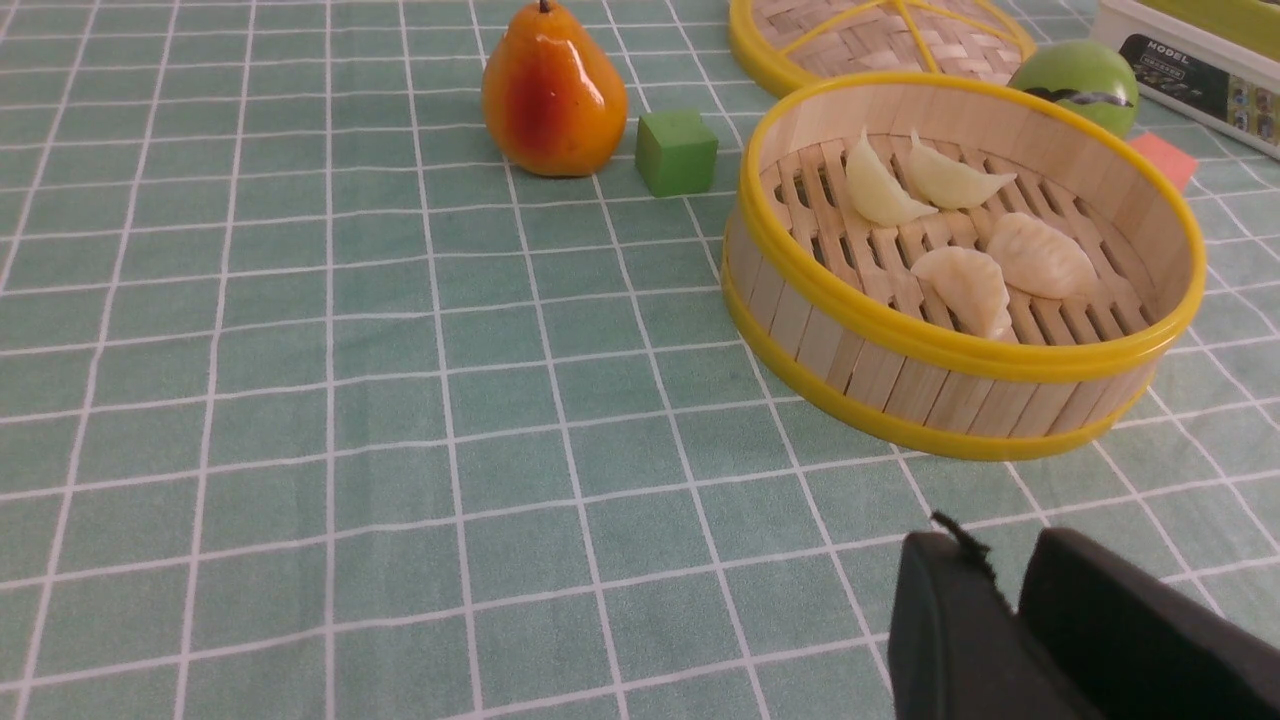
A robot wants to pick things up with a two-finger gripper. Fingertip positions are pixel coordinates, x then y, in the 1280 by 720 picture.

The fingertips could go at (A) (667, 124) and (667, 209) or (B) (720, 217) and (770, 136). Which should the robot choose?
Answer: A

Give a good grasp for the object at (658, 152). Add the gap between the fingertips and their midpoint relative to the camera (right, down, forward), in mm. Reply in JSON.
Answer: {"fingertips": [[631, 173], [719, 167]], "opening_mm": 52, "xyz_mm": [17, -114, 514]}

